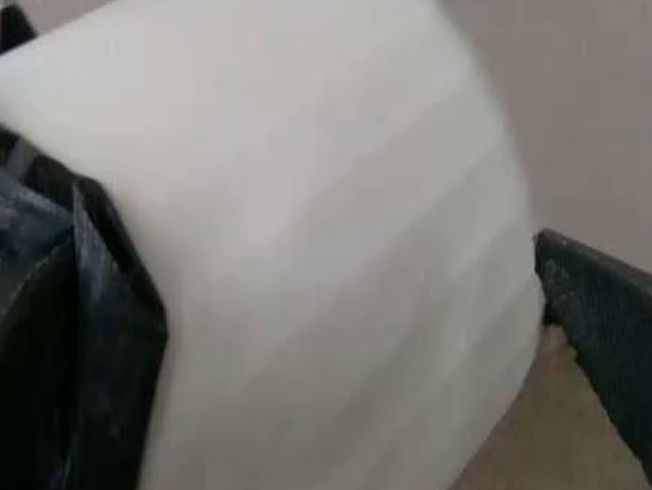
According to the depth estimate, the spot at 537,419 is 61.4 centimeters from the camera.
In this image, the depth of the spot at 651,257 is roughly 53.5 centimeters.
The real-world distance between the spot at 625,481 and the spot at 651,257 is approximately 17.8 centimeters.
